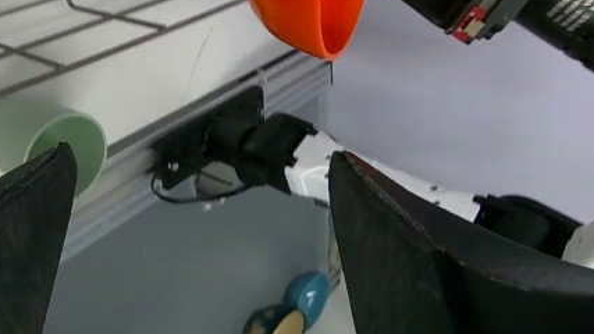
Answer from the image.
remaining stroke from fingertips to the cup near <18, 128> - 17 centimetres
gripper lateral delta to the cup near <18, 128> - 16 centimetres left
